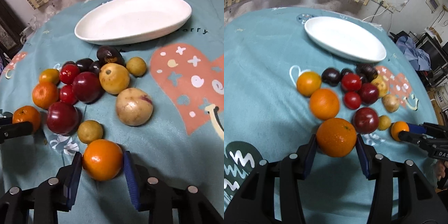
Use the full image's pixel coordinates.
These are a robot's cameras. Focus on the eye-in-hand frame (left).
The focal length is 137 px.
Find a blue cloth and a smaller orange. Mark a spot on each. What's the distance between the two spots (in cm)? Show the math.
Blue cloth: pixel (183, 164), depth ≈ 10.6 cm
Smaller orange: pixel (102, 159), depth ≈ 10.9 cm
Difference across the image ≈ 7.4 cm
Depth difference = 10.9 - 10.6 = 0.3 cm
Distance = √(difference across the image² + depth difference²) = √(7.4² + 0.3²) = 7.4 cm
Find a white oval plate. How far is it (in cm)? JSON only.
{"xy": [183, 18], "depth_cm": 13.7}
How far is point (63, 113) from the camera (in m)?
0.155
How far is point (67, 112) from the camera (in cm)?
15.8
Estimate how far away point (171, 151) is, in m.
0.116
